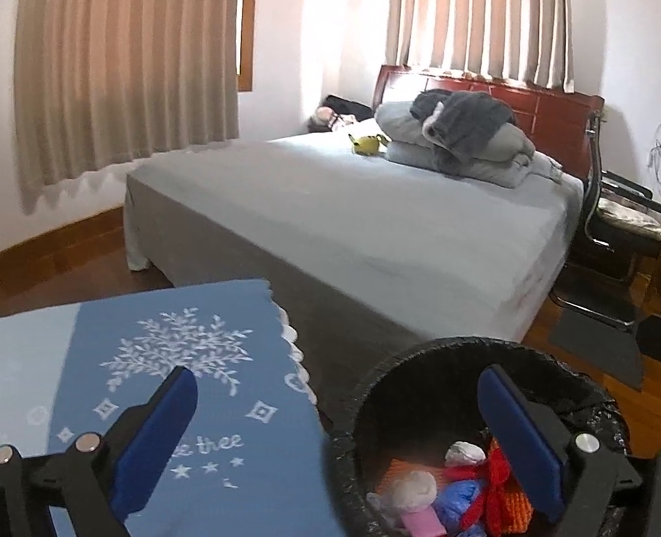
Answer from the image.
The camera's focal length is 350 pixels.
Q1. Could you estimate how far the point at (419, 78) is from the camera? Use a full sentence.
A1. The range from the camera to the point at (419, 78) is 2.43 meters.

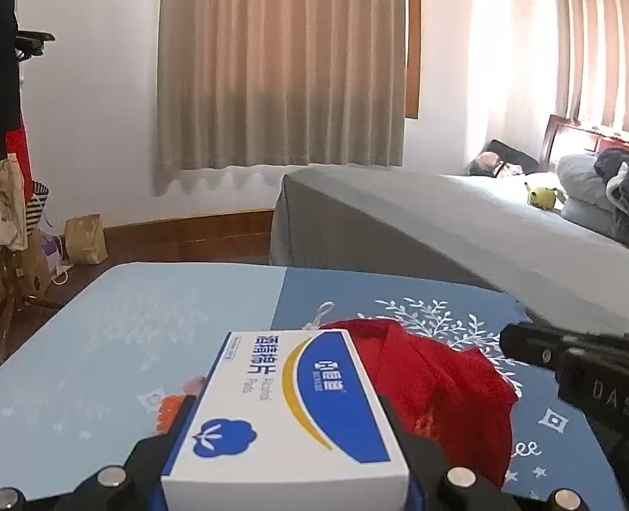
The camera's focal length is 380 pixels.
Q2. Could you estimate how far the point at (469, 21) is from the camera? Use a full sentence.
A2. The range from the camera to the point at (469, 21) is 2.44 meters.

